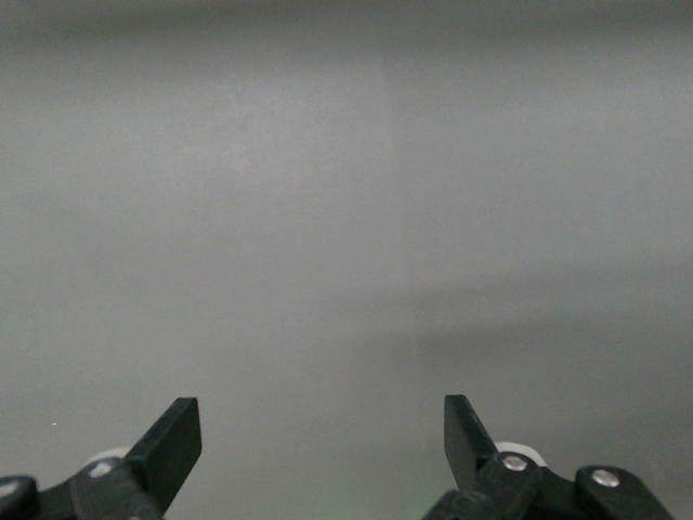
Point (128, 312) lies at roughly 624 millimeters from the camera.
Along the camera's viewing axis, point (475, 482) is 103 millimeters out.
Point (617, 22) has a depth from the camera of 552 millimeters.
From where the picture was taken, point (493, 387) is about 640 millimeters away.
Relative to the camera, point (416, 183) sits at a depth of 589 millimeters.
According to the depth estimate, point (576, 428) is 650 millimeters from the camera.
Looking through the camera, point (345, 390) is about 642 millimeters away.
